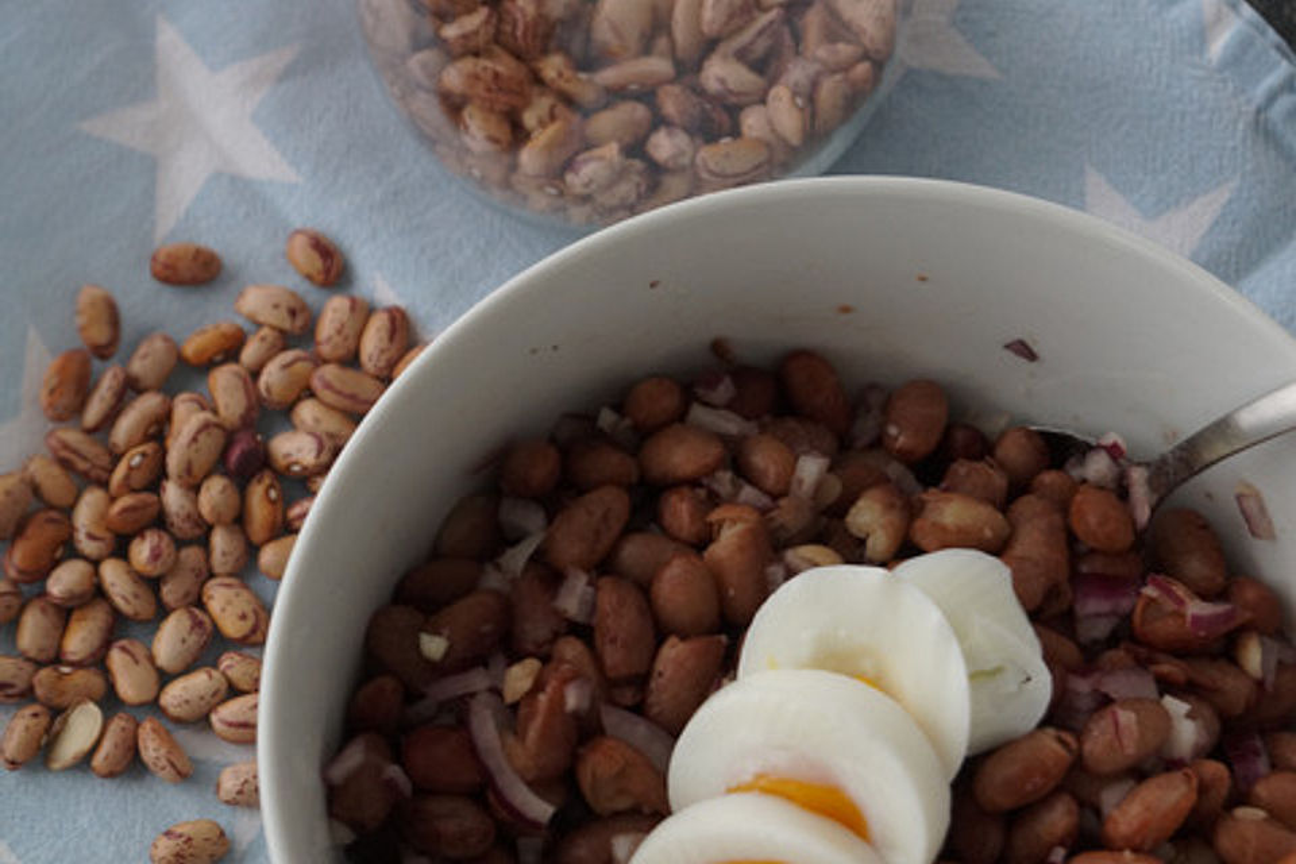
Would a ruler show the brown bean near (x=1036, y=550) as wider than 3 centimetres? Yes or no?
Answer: no
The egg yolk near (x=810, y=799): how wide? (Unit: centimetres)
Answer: 2.2 centimetres
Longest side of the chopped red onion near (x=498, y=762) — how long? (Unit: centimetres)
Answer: 2.4 centimetres
